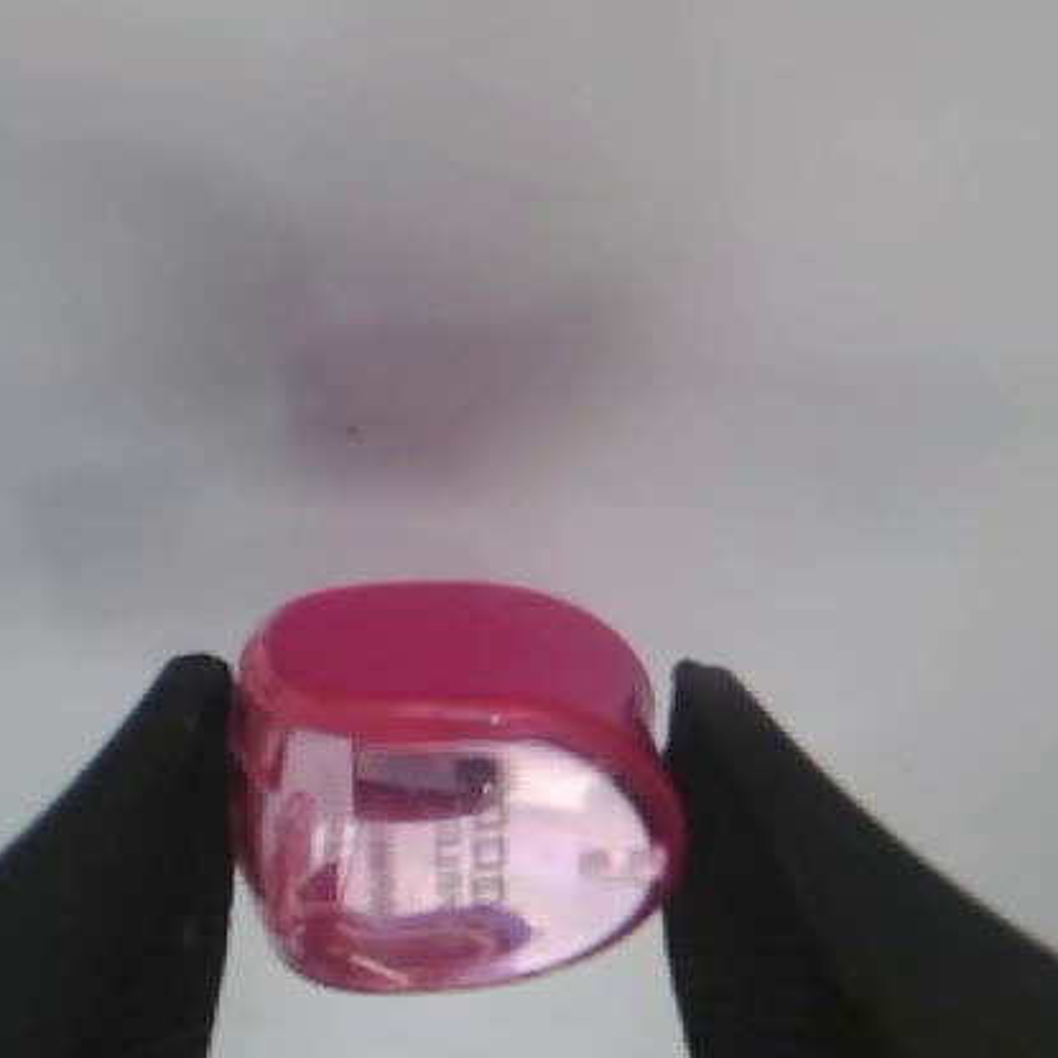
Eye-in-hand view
Width of the pink pencil sharpener greater than 0.08 m? Reply YES or NO.
NO
What's the camera's distance to the pink pencil sharpener (m)? Round it.
0.10
